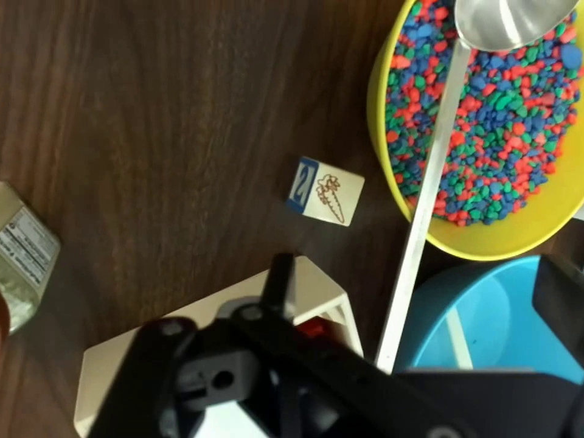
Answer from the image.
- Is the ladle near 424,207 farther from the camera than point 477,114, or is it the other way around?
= point 477,114
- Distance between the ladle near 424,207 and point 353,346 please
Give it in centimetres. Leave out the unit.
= 8.3
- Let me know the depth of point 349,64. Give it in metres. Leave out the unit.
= 0.262
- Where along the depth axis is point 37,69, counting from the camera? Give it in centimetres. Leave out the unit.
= 21.3
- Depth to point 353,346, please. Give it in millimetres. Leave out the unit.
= 236
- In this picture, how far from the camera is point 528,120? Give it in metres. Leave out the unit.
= 0.262
